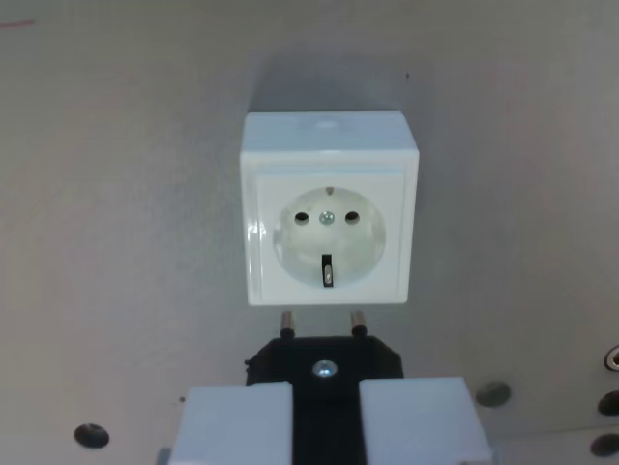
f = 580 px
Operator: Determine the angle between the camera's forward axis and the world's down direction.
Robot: approximately 26°
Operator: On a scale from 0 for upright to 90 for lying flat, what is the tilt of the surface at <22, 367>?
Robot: approximately 90°
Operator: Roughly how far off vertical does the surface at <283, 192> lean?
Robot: approximately 84°
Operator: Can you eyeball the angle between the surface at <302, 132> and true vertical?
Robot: approximately 2°
